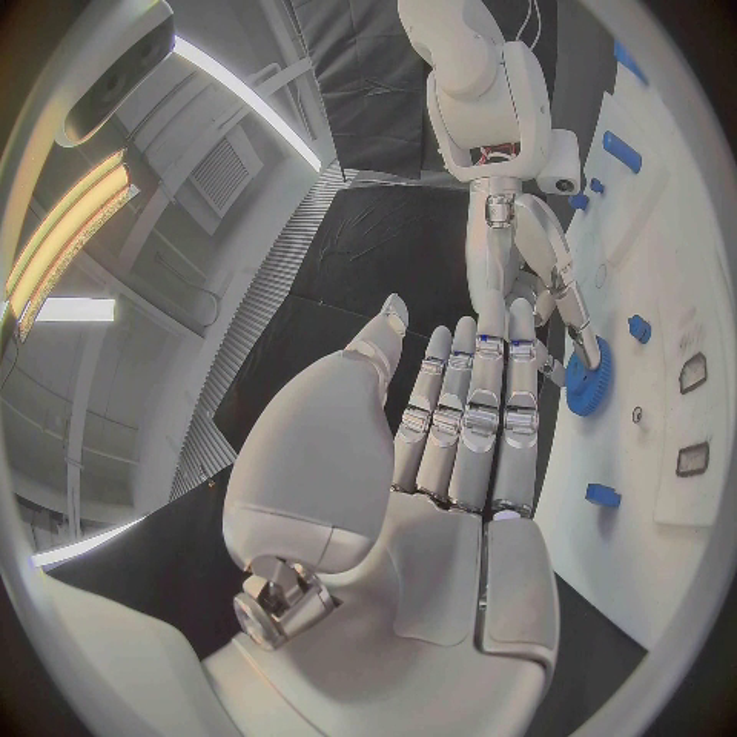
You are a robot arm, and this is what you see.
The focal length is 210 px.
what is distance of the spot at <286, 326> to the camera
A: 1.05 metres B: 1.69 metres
A
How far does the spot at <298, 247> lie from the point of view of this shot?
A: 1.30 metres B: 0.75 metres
A
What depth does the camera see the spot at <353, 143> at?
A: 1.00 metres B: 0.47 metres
A
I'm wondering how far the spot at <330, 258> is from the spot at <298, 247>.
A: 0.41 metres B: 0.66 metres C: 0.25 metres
A
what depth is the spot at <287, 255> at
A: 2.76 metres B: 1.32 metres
B
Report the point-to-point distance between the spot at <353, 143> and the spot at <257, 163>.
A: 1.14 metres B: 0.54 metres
A
